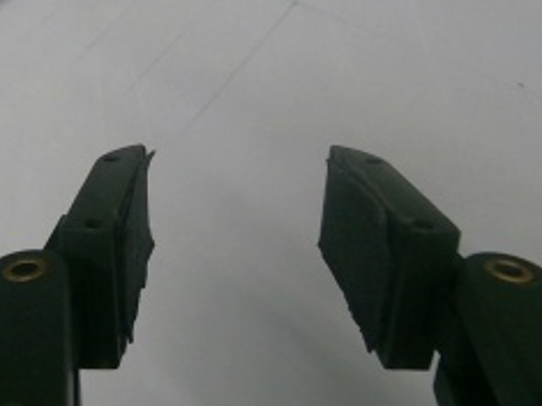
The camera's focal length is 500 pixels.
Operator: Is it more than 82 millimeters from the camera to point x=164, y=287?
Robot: yep
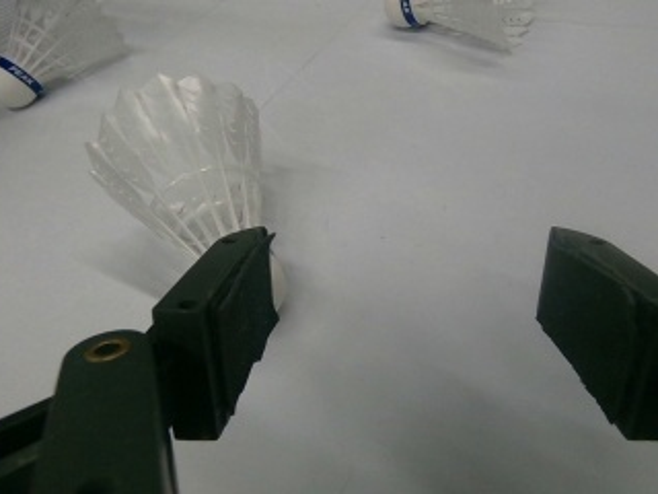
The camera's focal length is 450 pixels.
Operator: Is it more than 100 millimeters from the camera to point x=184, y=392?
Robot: nope
